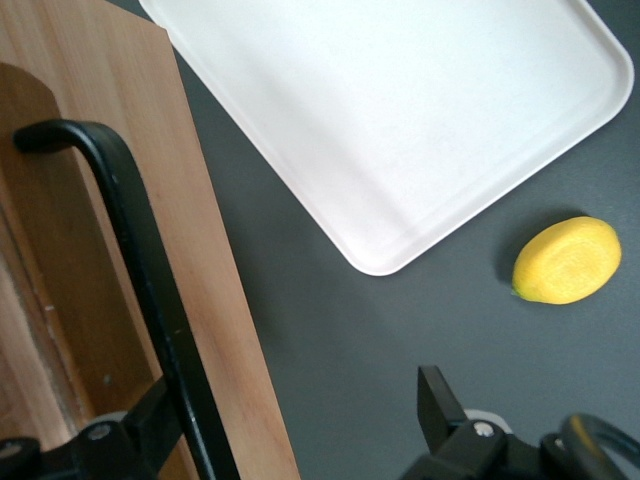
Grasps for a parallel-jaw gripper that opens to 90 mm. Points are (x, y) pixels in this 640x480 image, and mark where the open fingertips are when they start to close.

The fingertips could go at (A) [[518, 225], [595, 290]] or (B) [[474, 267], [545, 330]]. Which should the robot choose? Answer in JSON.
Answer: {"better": "A", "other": "slips"}

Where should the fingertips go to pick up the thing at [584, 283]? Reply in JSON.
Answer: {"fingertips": [[504, 232], [580, 305]]}

